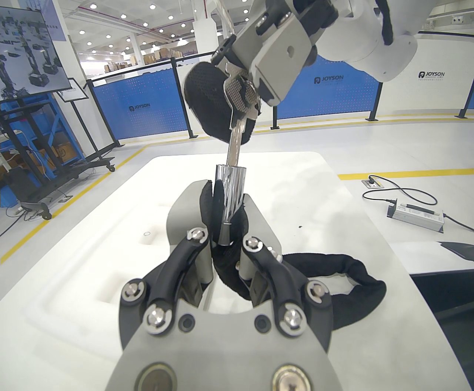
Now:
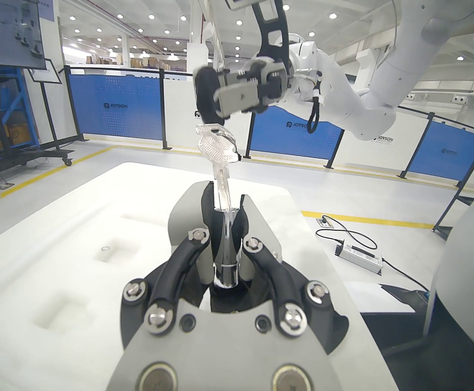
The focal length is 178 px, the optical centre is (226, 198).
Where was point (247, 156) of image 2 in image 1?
[275, 127]
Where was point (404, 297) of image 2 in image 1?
[468, 253]
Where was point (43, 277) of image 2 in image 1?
[102, 263]
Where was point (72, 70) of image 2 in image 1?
[94, 83]
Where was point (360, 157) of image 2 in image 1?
[408, 101]
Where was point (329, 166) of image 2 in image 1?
[373, 119]
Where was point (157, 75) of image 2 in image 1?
[170, 66]
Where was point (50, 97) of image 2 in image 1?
[82, 113]
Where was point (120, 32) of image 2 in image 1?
[127, 32]
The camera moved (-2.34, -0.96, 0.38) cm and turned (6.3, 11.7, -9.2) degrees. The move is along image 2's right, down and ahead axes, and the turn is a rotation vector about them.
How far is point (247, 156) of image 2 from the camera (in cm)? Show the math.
Match in image 1: (275, 127)
Lens distortion: small
Corrected for the turn = (275, 127) rotated by (-6.3, -11.7, 9.2) degrees = (245, 156)
Disparity in x = 245 - 247 = -2 px, too small to triangulate
Estimated depth: about 308.3 cm
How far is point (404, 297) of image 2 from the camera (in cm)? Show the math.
Match in image 1: (468, 253)
Lens distortion: too large to triangulate
Estimated depth: about 54.1 cm
